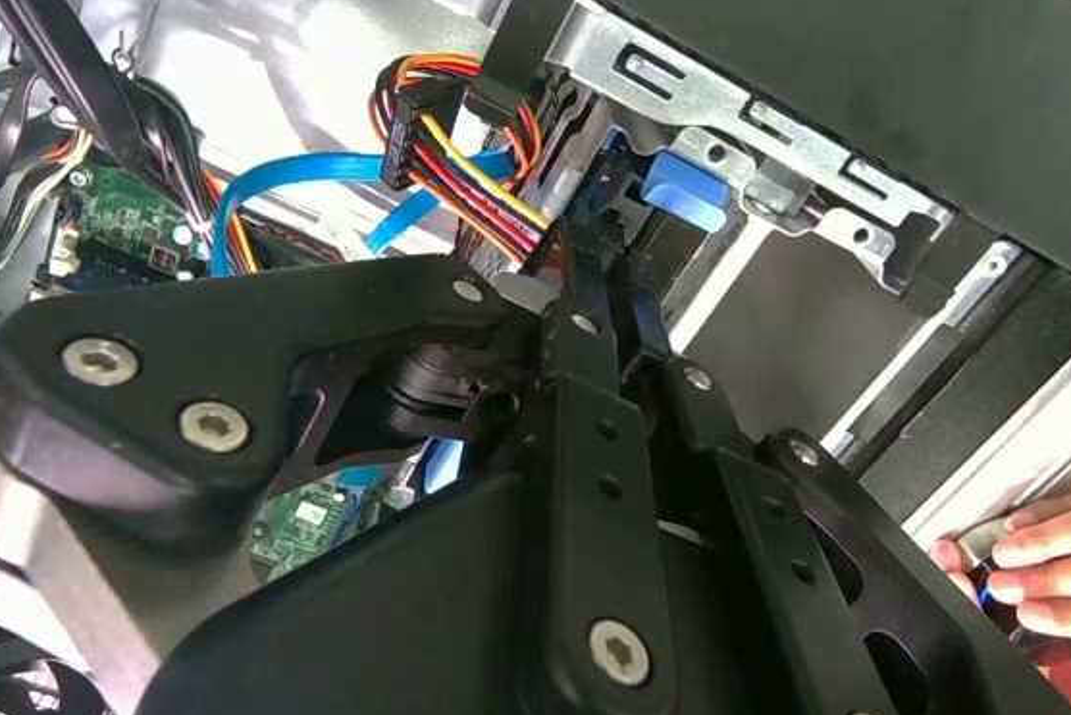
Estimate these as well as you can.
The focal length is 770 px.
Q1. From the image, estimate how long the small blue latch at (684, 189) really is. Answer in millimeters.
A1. Approximately 16 mm

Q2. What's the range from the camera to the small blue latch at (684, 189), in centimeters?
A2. Approximately 14.6 cm

